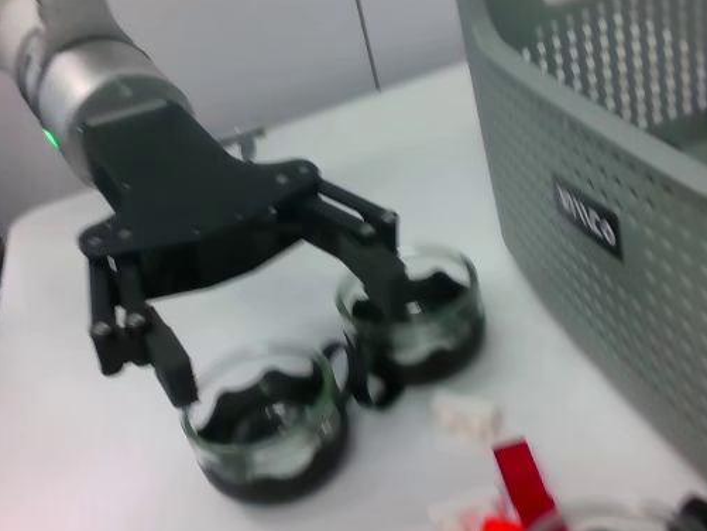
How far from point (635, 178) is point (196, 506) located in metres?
0.248

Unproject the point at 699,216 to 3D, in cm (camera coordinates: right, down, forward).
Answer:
(11.0, -1.6, 27.5)

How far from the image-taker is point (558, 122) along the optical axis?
0.350 m

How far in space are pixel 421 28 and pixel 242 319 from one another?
16.47 inches

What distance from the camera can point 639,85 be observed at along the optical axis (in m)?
0.537

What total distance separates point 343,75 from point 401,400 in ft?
1.541

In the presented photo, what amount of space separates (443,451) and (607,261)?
4.48 inches

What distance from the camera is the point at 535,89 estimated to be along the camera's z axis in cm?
34.0

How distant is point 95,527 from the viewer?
0.411 m

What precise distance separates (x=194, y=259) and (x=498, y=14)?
259mm

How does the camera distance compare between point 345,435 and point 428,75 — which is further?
point 428,75

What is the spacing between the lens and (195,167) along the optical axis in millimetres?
351

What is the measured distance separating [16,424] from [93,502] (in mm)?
96

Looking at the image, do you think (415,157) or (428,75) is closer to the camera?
(415,157)

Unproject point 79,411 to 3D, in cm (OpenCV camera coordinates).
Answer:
(-15.5, 8.3, 48.7)

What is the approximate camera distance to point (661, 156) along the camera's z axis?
27.3 cm

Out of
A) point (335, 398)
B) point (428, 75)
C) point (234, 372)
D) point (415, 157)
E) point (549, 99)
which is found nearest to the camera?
point (549, 99)

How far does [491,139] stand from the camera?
45.5cm

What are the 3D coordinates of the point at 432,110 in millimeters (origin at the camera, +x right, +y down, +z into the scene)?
(64, -126, 693)

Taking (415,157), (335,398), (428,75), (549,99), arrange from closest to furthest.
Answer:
(549,99), (335,398), (415,157), (428,75)

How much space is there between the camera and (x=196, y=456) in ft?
1.354

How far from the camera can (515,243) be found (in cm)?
48.4

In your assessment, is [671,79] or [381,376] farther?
[671,79]
